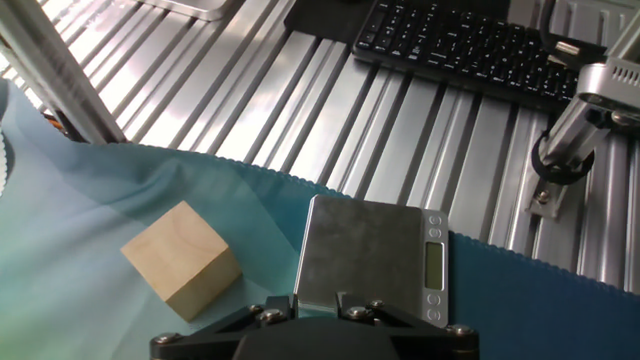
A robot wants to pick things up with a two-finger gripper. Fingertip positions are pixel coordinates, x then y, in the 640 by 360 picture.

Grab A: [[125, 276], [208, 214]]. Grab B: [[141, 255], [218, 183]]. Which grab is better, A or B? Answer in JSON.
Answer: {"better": "A", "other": "finger_hits_object"}

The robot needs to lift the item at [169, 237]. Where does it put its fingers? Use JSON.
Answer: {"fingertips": [[142, 303], [230, 232]]}

